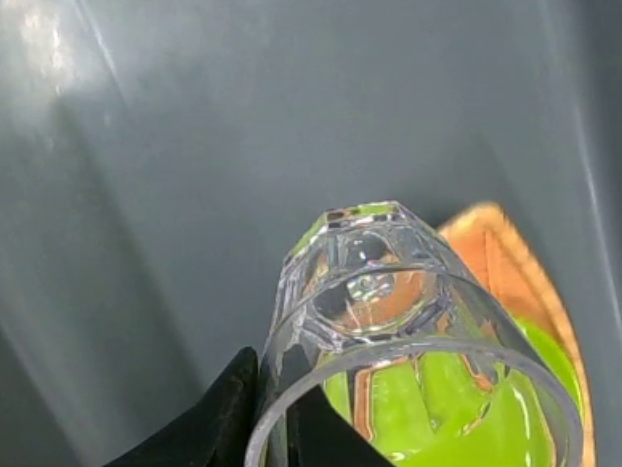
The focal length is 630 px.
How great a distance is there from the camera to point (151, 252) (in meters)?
0.291

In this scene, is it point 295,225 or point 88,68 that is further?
point 295,225

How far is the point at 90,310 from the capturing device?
0.287 metres

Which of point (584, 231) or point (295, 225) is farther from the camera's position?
point (584, 231)

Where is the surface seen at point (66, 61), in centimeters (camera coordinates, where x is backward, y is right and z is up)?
(-26.7, -10.3, 7.2)

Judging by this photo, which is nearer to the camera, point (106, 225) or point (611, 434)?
point (106, 225)

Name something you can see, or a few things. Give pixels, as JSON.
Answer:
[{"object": "cup", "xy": [412, 334]}]

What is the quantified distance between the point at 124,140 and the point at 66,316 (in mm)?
84

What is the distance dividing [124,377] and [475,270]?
0.590ft

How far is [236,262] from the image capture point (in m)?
0.304

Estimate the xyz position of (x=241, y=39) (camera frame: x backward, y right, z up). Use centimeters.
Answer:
(-28.7, -3.1, 8.6)

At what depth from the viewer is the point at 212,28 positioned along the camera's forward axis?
0.925 ft

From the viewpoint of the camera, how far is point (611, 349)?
0.381 metres

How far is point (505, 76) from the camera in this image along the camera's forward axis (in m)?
0.328

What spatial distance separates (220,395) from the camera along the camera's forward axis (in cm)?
10.8

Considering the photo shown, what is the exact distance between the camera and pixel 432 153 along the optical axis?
32.4 cm

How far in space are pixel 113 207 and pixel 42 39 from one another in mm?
75

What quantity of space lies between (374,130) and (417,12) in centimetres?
5.9
